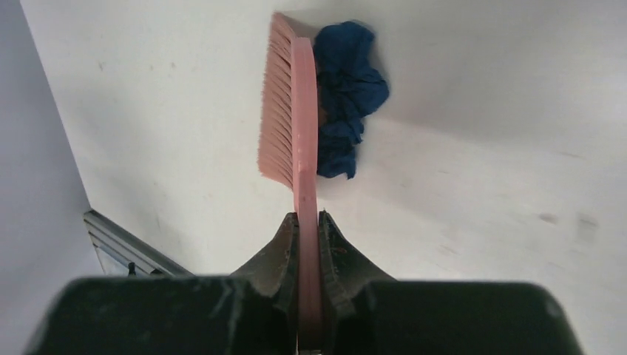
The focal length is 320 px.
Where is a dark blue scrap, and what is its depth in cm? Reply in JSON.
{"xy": [353, 89], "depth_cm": 18.9}
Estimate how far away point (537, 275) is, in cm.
18.1
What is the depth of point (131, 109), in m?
0.35
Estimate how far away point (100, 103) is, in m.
0.38
